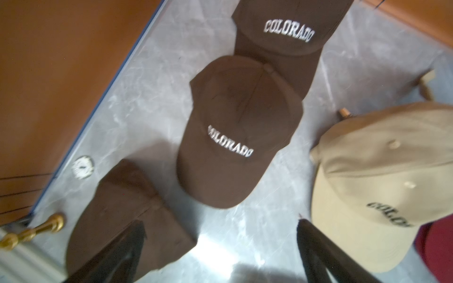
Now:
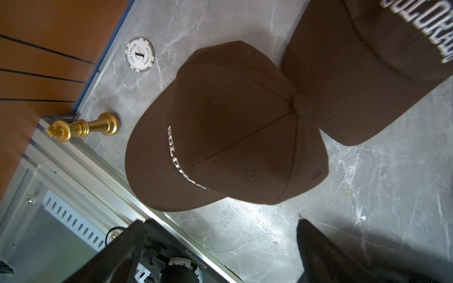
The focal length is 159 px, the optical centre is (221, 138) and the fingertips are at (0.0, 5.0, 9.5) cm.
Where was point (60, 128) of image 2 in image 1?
[8, 240]
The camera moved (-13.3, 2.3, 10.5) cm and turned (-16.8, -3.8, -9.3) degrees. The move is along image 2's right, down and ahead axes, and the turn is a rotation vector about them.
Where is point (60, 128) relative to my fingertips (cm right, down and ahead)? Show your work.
In image 1: (8, 240)
Lens distortion: small, but non-square pixels can throw off triangulation
Depth ≈ 16.5 cm
Right of the camera = (x - centre x) * depth / focal length = (60 - 221) * 16.5 / 159 = -16.7 cm
Down from the camera = (y - centre y) * depth / focal length = (128 - 138) * 16.5 / 159 = -1.0 cm
From the fingertips = (right, down, depth) - fingertips = (-16.7, -1.0, 16.5) - (0.0, 5.0, 9.5) = (-16.7, -6.0, 7.0) cm
Would closing now pinch that exact spot? no
